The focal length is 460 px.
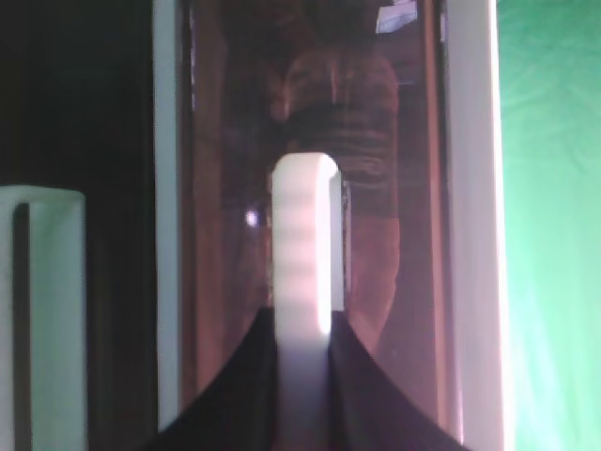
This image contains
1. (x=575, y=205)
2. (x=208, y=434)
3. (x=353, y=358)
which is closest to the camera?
(x=208, y=434)

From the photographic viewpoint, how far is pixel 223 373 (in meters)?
0.085

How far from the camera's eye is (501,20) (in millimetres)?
323

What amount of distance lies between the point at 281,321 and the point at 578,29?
323 millimetres

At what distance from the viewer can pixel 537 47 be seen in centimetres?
31.9

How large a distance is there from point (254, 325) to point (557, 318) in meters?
0.285

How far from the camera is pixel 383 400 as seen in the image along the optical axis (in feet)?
0.256

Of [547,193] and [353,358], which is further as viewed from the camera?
[547,193]

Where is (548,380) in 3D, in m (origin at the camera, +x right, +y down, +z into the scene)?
(0.168, 0.117, 0.317)

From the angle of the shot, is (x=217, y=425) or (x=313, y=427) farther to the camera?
(x=313, y=427)

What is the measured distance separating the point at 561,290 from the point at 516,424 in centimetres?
9.7

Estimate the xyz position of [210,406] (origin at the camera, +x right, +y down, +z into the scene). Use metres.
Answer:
(-0.015, 0.032, 0.074)

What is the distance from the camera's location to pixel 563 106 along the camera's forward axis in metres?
0.317

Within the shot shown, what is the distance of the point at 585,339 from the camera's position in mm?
313

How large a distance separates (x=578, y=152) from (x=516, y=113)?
4.8 cm

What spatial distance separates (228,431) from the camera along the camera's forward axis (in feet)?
0.220

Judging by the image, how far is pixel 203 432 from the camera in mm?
67
